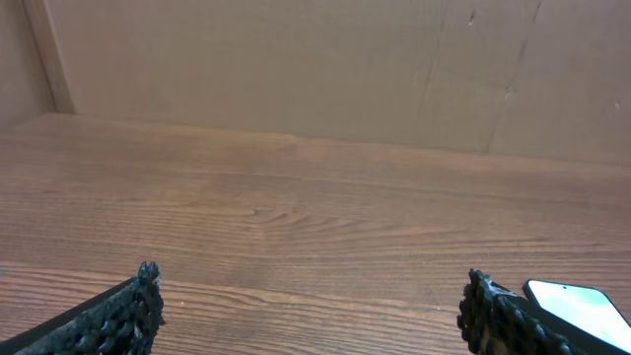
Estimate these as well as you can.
<question>Please report the distance between the lens and the phone. Answer in centimetres.</question>
<answer>30.1 cm</answer>
<question>To line the tool tip up with the phone, do you move up or down in the image?</question>
<answer>Down</answer>
<question>How far do the fingertips need to slide left or right to match up with the phone (centimetres)?</question>
<answer>Right: 25.0 cm</answer>
